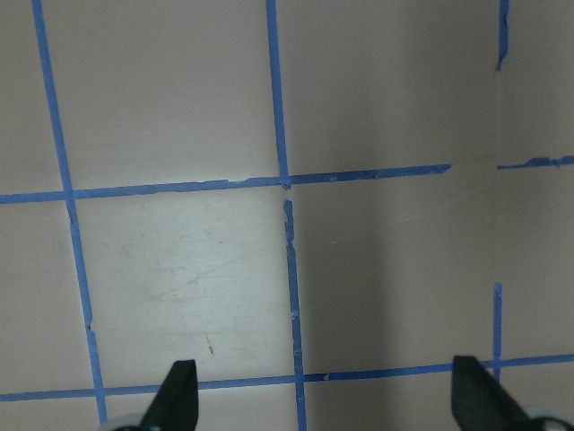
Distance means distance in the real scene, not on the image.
est. distance the spot at (x=255, y=327) to the spot at (x=105, y=202): 22.2 cm
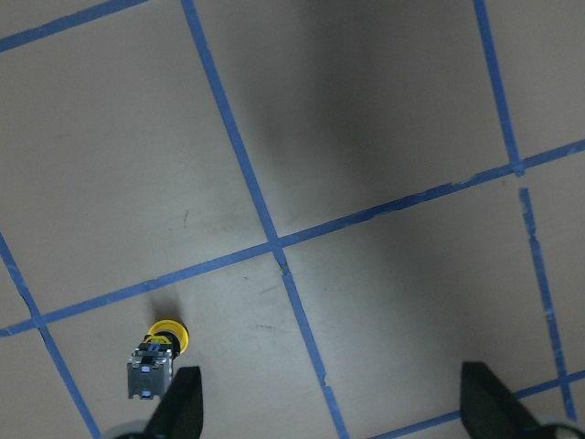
est. distance the spot at (x=345, y=137) to the spot at (x=58, y=385): 37.4 cm
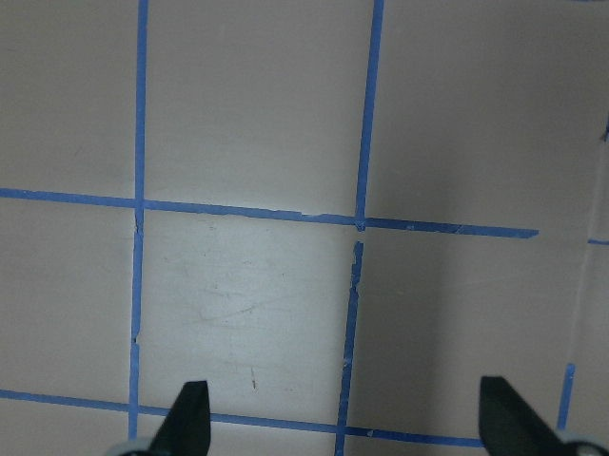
est. distance the spot at (x=26, y=303) to the spot at (x=24, y=396): 11.5 cm
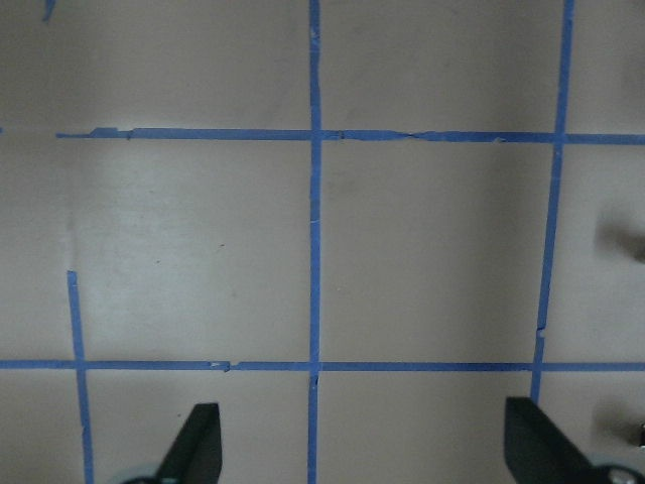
est. distance the spot at (x=23, y=433) to the spot at (x=607, y=178): 66.6 cm
